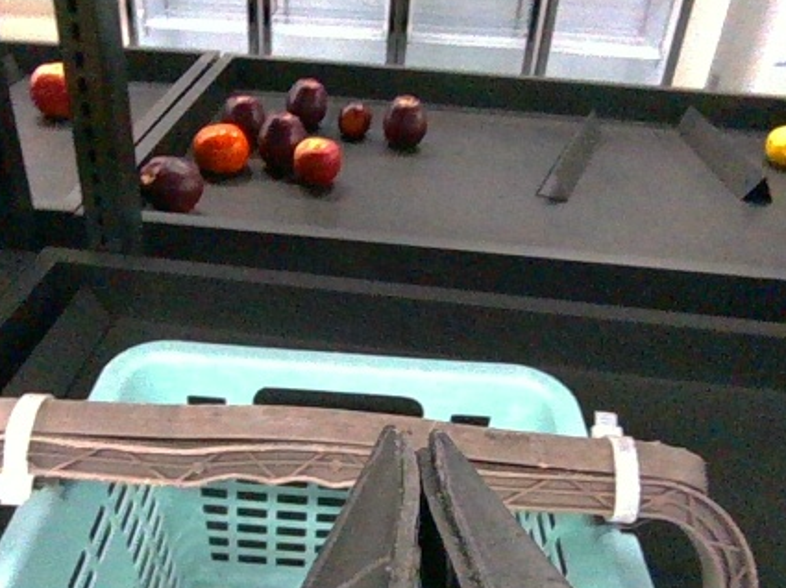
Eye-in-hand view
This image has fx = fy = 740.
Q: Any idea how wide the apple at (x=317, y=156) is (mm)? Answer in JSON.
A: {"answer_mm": 73}
